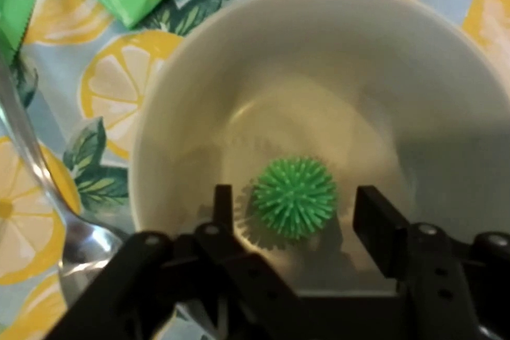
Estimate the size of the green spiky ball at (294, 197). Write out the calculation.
Physical size ≈ 3.9 cm
Opposite edges: (269, 228), (322, 164)
Size in pixels = sqrt((322 - 269)^2 + (228 - 164)^2) = 83 px
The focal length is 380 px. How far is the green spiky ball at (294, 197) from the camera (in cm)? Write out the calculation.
Depth = focal length * physical size / size in pixels = 380 * 3.9 / 83 = 17.9 cm
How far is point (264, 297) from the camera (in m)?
0.086
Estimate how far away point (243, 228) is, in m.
0.196
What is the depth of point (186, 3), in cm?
21.7
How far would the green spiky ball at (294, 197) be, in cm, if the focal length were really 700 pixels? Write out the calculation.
Depth = focal length * physical size / size in pixels = 700 * 3.9 / 83 = 32.9 cm
